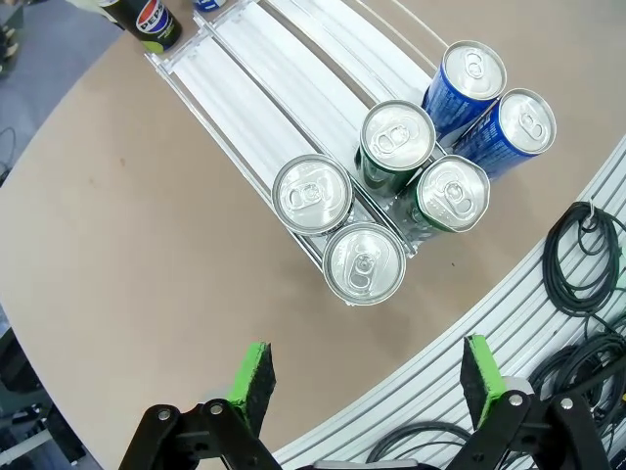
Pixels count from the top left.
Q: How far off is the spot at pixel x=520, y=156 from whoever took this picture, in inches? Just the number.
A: 8.9
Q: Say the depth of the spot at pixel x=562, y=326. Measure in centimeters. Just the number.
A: 47.4
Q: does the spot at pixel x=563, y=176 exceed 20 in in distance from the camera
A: no
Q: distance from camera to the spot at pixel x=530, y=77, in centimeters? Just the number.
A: 34.7
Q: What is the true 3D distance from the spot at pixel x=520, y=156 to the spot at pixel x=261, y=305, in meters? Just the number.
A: 0.296
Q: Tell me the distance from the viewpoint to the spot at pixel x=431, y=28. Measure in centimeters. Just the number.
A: 36.0
